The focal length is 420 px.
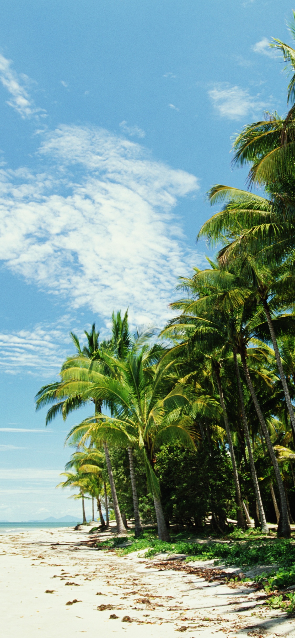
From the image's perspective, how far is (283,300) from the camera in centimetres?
1541

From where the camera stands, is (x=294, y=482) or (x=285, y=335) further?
(x=294, y=482)

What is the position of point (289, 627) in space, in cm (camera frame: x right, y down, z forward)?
(155, 337, 455)

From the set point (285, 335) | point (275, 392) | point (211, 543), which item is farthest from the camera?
point (275, 392)

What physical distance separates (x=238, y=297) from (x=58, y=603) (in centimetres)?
1098

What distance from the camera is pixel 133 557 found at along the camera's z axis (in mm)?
13617

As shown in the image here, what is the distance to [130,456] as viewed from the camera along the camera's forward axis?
1781cm

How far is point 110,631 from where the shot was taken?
519cm

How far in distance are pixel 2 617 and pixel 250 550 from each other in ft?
19.6

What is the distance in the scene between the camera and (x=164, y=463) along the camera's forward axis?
61.5 feet

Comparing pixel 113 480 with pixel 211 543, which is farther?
pixel 113 480

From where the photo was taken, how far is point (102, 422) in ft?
47.8

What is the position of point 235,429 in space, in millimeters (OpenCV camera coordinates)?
(4735, 5962, 22562)

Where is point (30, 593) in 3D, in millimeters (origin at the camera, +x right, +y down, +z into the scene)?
(-2276, 5317, 8086)

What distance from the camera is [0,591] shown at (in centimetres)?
838

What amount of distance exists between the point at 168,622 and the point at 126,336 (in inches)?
552

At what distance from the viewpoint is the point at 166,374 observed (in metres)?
15.9

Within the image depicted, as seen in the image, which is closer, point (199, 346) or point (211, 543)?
point (211, 543)

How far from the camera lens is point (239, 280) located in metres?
14.7

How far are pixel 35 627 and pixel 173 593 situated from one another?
125 inches

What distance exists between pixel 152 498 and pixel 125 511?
20.1 ft

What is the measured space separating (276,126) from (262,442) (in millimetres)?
21543

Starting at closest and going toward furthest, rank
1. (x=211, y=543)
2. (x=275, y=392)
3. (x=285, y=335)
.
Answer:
(x=211, y=543), (x=285, y=335), (x=275, y=392)
